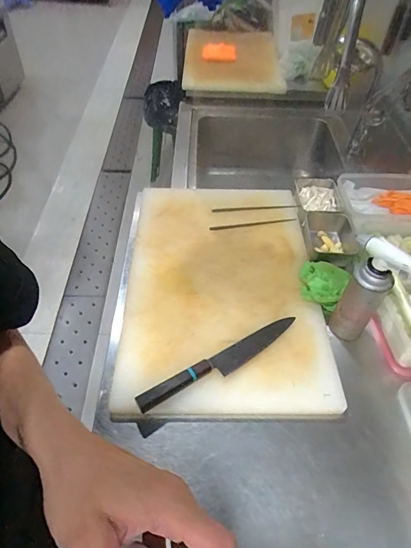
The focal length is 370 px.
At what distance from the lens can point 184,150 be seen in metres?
1.338

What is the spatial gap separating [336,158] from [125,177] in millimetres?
1395

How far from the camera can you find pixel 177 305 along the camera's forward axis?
2.411ft

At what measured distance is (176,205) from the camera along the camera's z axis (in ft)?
3.069

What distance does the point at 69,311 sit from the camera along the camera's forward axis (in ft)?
5.644

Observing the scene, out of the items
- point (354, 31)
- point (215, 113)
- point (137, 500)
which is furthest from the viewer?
point (215, 113)

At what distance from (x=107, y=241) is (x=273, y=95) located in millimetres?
1075

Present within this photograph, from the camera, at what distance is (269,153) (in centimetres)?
131.3

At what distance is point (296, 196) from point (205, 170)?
2.088 feet

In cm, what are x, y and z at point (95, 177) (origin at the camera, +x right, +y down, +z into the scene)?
(-73.7, -65.2, 250.1)

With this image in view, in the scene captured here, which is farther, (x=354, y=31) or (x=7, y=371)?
(x=354, y=31)

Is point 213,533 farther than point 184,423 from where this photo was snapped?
No

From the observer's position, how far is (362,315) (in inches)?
26.20

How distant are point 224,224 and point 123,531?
73.3 centimetres

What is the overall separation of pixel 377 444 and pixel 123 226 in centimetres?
164.4

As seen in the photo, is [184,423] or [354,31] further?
[354,31]

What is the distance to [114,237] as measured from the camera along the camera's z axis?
6.475 feet

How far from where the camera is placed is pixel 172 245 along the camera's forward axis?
2.757 ft

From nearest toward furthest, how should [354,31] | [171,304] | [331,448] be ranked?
[331,448]
[171,304]
[354,31]

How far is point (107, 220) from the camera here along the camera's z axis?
6.730 ft

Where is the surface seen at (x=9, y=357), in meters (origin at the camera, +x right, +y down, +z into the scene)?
(-0.189, 0.081, 0.360)

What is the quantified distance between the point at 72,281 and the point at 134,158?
3.504 feet

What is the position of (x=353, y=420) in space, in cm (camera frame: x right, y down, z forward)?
(25.1, 24.9, 63.2)
